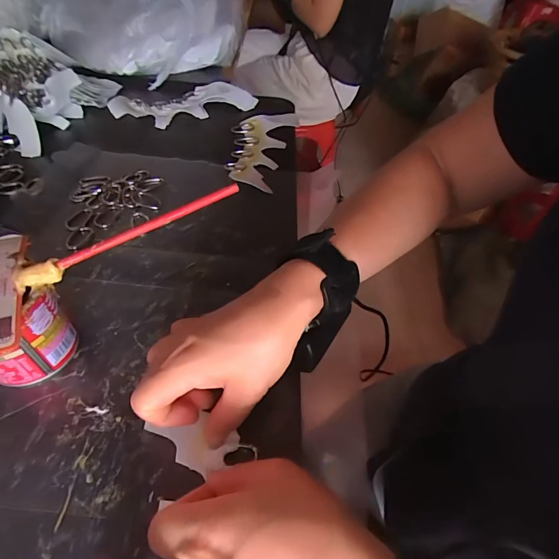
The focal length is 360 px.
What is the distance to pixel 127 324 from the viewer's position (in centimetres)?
29.7

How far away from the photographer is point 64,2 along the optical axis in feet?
2.101

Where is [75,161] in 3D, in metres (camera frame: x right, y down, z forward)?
(-0.251, -0.145, 0.441)

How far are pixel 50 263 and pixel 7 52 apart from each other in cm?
48.2

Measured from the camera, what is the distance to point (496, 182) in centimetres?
25.0

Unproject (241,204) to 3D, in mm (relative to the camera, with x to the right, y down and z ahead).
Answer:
(-44, -87, 414)

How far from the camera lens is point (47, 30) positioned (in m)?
0.600

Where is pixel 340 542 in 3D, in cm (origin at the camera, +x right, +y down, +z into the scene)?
(2.7, 11.5, 15.6)

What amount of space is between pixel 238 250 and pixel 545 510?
302 mm

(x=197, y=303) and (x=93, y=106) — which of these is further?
(x=93, y=106)

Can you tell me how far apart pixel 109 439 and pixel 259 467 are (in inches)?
4.27

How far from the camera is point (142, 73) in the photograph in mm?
608

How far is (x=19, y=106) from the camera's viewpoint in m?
0.432

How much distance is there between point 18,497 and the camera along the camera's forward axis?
0.709ft

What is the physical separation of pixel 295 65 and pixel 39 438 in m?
1.261

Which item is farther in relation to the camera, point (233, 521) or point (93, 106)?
point (93, 106)

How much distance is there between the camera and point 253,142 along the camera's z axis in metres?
0.498

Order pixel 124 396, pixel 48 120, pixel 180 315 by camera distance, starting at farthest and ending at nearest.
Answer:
1. pixel 48 120
2. pixel 180 315
3. pixel 124 396

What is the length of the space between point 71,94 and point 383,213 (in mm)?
480

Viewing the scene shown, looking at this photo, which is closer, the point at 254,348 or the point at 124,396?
the point at 254,348

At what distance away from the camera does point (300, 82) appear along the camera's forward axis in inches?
45.63

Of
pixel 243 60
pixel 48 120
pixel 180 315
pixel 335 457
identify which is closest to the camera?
pixel 180 315

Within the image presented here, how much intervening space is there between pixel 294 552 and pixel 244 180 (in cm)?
36.2
